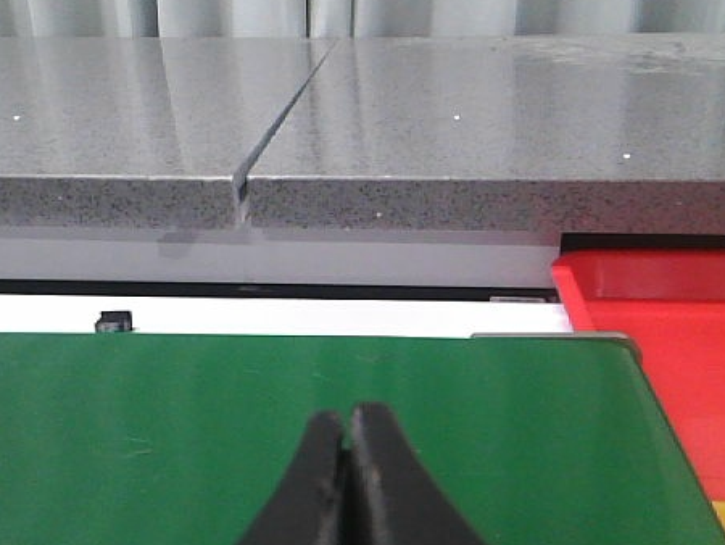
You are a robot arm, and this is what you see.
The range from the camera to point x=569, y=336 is 386 mm.
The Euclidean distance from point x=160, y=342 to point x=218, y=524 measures 131 mm.
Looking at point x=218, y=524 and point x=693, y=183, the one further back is point x=693, y=183.
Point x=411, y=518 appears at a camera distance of 82 mm.
